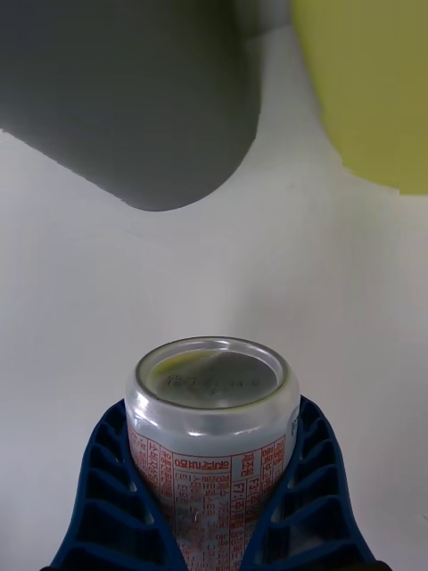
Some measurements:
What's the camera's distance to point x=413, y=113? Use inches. about 6.3 in
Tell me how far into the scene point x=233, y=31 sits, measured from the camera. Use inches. about 8.7 in
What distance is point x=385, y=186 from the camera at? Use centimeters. about 22.9 cm
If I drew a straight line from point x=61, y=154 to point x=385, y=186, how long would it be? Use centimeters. about 20.7 cm
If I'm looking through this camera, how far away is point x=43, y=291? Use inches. about 13.0 in
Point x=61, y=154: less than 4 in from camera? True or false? false
